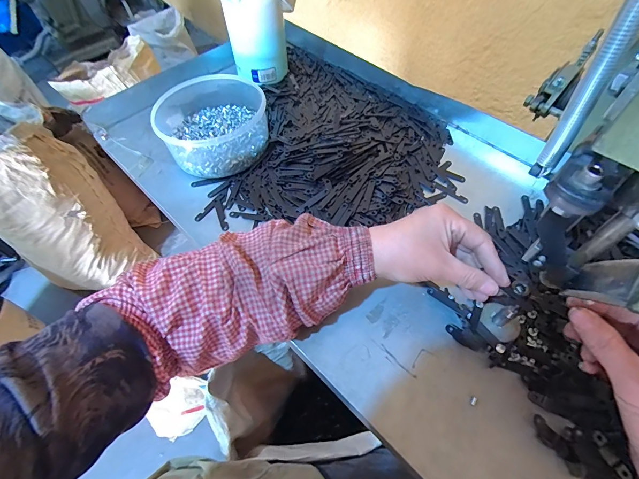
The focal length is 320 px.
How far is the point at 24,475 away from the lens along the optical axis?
0.179 m

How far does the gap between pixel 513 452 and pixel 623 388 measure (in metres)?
0.105

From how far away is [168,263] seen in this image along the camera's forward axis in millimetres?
287

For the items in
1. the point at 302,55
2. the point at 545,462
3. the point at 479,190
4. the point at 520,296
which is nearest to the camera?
the point at 545,462

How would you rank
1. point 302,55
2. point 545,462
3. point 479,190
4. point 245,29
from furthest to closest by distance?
point 302,55
point 245,29
point 479,190
point 545,462

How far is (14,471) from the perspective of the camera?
0.176 metres

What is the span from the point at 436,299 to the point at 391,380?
98 millimetres

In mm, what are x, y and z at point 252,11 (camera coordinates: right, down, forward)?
(-100, -340, 481)

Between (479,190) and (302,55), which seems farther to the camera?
(302,55)

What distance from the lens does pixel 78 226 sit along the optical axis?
1010 mm

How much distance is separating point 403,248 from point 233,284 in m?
0.152

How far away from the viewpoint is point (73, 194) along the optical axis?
0.969 meters

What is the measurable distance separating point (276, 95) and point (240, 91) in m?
0.074

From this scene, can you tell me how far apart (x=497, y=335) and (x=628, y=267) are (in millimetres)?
131

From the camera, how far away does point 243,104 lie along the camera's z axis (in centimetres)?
50.0

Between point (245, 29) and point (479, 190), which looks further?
point (245, 29)

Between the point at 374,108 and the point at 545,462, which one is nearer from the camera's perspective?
the point at 545,462

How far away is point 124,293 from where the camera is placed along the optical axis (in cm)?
27.5

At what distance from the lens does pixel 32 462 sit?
0.184 metres

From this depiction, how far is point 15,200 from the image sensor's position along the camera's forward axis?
0.856 metres

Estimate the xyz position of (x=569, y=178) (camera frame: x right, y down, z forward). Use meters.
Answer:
(0.126, -0.031, 0.163)

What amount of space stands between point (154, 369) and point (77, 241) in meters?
1.010

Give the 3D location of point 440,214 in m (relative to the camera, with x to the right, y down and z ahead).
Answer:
(0.105, -0.022, 0.280)
